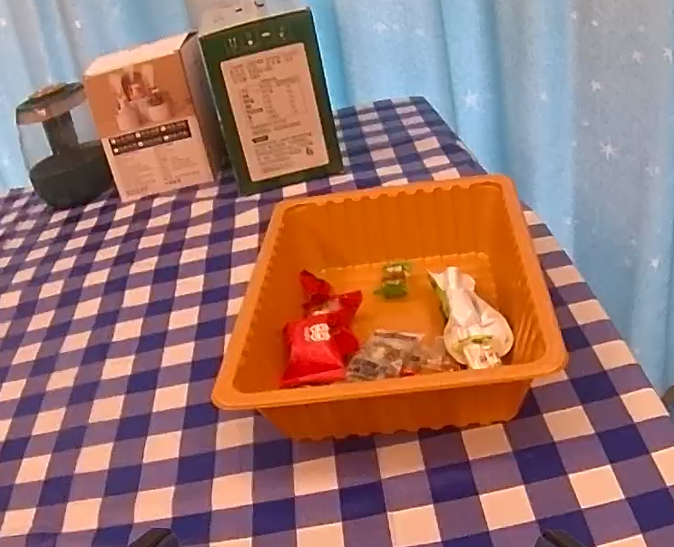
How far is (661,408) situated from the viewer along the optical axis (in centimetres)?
40.9

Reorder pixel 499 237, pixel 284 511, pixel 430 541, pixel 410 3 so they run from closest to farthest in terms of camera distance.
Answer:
1. pixel 430 541
2. pixel 284 511
3. pixel 499 237
4. pixel 410 3

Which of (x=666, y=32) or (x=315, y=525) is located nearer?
(x=315, y=525)

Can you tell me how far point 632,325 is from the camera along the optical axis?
46.70 inches

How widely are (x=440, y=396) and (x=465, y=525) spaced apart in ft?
0.266

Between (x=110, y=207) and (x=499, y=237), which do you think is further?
(x=110, y=207)

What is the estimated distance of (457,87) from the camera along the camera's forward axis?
1.073m

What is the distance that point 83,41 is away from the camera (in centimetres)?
107.8

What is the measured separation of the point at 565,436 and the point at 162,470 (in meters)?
0.276

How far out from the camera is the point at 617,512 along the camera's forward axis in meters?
0.351

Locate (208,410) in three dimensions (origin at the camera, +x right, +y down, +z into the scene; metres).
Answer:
(-0.097, 0.101, 0.499)

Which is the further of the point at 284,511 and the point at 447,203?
the point at 447,203

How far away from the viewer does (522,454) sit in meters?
0.405

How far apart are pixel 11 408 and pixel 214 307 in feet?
0.684

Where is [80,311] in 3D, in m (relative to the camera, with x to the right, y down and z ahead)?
(-0.262, 0.033, 0.661)

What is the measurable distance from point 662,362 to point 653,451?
3.203 feet

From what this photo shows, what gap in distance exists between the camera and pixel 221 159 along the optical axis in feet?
3.018

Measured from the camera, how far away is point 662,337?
1.203 metres

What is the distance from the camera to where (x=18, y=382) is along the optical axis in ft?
1.900

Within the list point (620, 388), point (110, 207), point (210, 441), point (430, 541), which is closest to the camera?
point (430, 541)

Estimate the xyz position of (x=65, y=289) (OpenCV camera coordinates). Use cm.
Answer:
(-29.6, 1.1, 70.6)

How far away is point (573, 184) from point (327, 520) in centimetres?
87.4

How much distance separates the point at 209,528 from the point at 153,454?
92mm
